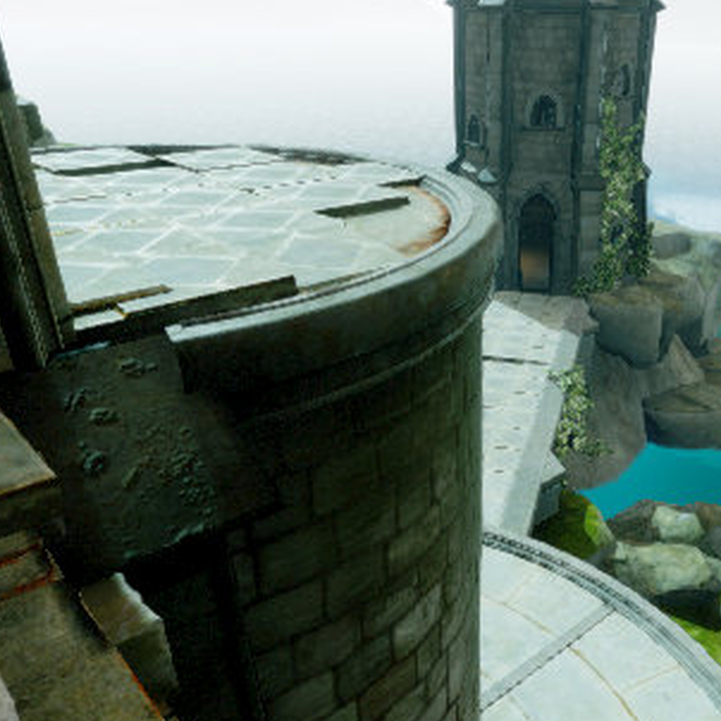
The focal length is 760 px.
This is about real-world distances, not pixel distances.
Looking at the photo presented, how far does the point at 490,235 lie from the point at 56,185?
360cm

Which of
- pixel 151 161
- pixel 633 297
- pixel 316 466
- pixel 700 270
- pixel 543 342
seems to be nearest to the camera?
pixel 316 466

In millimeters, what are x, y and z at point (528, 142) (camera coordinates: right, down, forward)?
(5919, -7492, 26149)

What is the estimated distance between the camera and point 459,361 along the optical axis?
5.27m

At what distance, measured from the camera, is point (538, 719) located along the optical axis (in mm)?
10711

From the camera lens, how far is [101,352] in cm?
372

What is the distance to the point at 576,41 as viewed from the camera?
24635 mm

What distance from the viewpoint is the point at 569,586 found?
13.3 metres

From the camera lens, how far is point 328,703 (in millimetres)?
5069

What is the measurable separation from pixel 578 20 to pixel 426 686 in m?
23.9

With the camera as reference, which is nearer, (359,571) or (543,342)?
(359,571)

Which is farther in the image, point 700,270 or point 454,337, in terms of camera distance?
point 700,270

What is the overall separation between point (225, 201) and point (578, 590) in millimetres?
10074

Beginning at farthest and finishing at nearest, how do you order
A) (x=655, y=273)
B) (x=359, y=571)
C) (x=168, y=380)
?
(x=655, y=273), (x=359, y=571), (x=168, y=380)

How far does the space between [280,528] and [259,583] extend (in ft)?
1.17

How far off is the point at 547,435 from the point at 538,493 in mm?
2485

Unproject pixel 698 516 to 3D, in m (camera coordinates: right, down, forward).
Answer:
(9.22, 4.24, 19.30)

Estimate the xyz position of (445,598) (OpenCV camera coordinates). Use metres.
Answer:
(0.68, 1.85, 5.81)

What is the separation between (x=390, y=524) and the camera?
195 inches

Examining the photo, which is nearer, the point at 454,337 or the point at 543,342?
the point at 454,337

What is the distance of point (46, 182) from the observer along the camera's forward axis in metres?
6.79

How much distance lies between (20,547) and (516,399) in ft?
59.9

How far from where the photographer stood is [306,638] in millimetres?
4773
